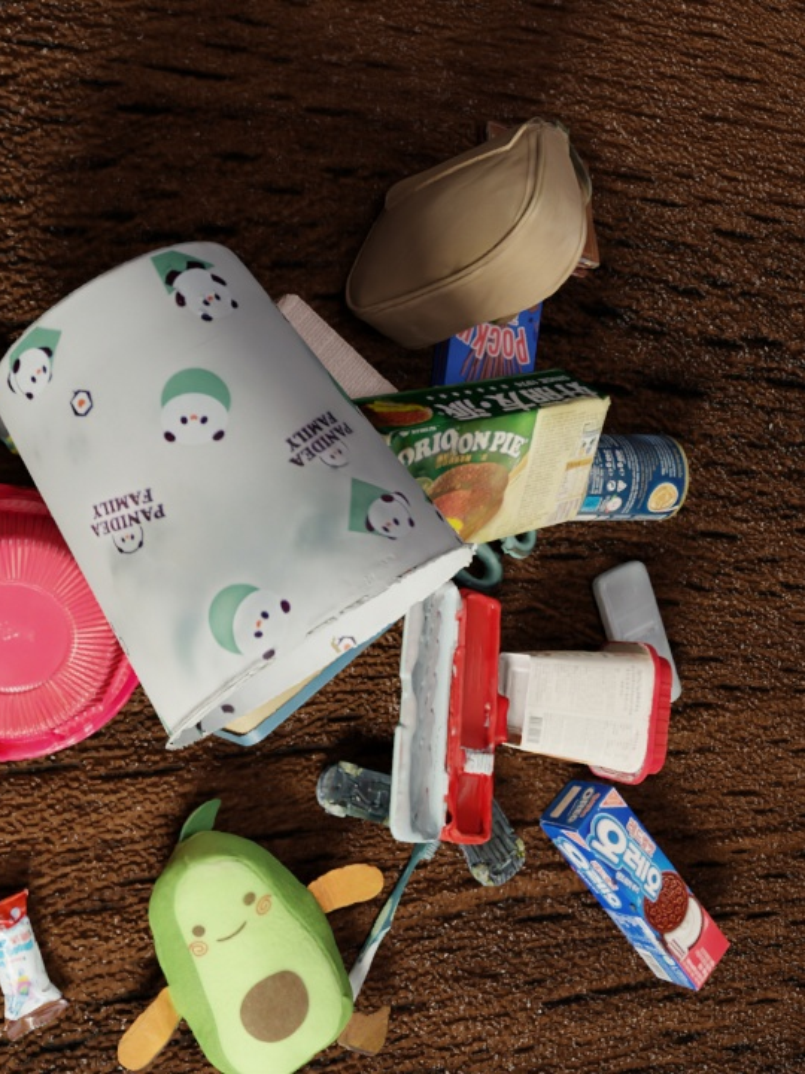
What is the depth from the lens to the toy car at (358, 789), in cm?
108.3
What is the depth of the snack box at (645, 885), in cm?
119.9
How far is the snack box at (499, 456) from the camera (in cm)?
104.1
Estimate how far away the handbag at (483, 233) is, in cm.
103.9
